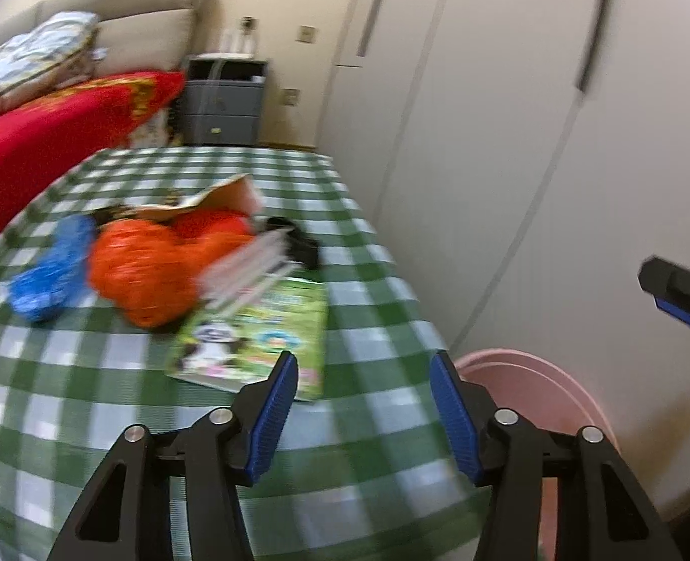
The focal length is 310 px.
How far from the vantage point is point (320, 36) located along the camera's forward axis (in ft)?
3.803

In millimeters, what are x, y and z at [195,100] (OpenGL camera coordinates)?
(-580, 676, -922)

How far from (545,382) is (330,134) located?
1280 millimetres

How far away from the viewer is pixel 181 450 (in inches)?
2.69

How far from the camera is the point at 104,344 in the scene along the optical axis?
16.6 cm

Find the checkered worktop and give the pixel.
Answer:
(115,394)

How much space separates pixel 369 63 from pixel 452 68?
50.4 centimetres

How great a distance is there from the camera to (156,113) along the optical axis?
71.7 cm

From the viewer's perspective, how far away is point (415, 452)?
16.2cm

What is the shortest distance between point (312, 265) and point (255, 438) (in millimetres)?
218

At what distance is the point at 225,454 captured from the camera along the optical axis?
67 mm

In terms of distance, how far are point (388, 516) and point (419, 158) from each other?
2.114 feet

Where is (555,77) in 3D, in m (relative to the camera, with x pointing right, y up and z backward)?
(0.280, 0.277, -0.275)

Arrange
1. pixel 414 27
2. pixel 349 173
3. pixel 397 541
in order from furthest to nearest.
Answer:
pixel 349 173 > pixel 414 27 > pixel 397 541

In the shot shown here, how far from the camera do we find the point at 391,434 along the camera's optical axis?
17.0 centimetres

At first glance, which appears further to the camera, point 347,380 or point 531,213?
point 531,213

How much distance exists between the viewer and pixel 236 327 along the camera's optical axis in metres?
0.207

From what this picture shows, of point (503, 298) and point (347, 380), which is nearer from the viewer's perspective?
point (347, 380)
